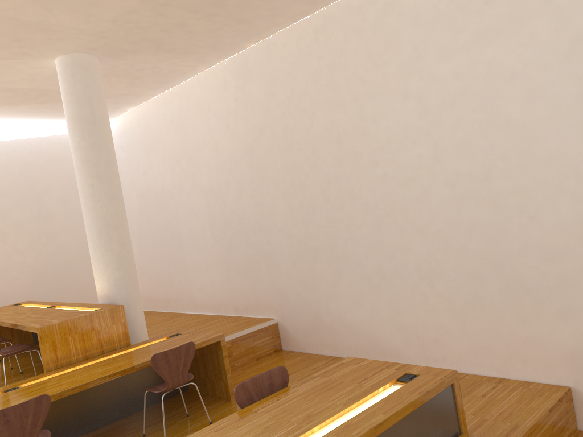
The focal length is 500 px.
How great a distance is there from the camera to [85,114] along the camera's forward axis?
5.13 metres

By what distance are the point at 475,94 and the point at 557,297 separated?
1598mm

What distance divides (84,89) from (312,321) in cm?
339

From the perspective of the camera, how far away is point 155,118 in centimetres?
733

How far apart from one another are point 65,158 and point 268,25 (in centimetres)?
464

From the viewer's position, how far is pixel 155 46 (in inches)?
207

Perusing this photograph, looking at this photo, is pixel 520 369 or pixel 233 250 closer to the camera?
pixel 520 369

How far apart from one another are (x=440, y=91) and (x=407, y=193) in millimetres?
883

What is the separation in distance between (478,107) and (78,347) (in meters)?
3.87

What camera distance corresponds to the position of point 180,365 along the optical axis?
12.9 ft

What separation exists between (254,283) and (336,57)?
2839 mm

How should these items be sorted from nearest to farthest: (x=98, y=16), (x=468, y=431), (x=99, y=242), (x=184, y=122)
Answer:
(x=468, y=431) → (x=98, y=16) → (x=99, y=242) → (x=184, y=122)

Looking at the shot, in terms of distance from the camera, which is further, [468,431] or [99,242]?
[99,242]

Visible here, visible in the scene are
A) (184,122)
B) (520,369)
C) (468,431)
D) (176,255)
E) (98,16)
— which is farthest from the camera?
(176,255)

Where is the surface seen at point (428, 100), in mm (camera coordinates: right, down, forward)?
(1117, -959, 4120)

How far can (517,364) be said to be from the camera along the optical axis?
12.7 feet

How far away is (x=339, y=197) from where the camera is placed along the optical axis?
4.96 meters

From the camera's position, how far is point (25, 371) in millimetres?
5415

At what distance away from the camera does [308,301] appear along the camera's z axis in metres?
5.49

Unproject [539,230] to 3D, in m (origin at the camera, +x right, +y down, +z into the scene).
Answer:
(1.78, 0.08, 3.62)

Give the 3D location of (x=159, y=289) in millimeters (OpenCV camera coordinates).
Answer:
(-2077, 1117, 7955)

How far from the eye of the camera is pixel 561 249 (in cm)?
353

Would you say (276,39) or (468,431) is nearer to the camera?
(468,431)
